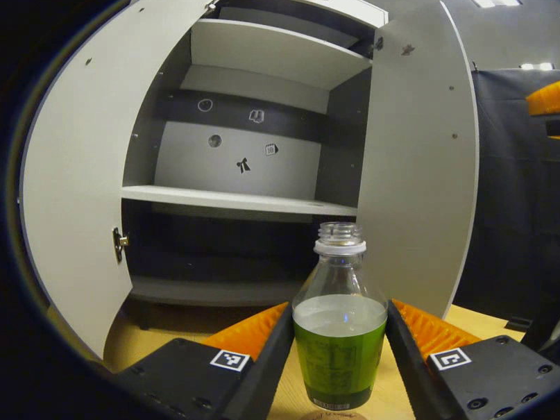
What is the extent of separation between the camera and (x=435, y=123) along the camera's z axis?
0.839ft

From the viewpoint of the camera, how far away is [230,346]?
0.303ft

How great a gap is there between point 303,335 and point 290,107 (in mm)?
709

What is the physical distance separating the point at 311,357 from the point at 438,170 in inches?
12.21

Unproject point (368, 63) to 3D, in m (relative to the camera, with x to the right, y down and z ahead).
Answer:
(0.208, -0.455, 0.443)

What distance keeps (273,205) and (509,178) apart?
1138 millimetres

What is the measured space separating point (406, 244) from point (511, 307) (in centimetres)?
111.8

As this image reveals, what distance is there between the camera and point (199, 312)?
1.597 feet

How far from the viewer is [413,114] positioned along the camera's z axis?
303 mm

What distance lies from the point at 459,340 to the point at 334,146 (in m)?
0.621

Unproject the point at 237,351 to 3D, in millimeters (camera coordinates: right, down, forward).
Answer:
(-27, 78, 88)

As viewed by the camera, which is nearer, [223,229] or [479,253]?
[223,229]

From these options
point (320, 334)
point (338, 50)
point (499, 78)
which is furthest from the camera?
point (499, 78)

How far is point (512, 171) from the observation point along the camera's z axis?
60.8cm

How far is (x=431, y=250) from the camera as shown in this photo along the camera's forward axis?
0.857 ft

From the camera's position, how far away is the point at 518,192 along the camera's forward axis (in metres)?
0.587

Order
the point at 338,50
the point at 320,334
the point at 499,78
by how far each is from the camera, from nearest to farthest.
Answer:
the point at 320,334 < the point at 338,50 < the point at 499,78

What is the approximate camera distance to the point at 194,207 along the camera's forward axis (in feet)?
1.946

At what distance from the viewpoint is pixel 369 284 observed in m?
0.120

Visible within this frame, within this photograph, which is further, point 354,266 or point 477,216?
point 477,216

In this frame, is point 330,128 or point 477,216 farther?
point 477,216

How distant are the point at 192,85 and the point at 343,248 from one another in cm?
70.4

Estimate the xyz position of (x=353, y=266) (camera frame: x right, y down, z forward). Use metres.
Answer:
(0.042, 0.039, 0.122)
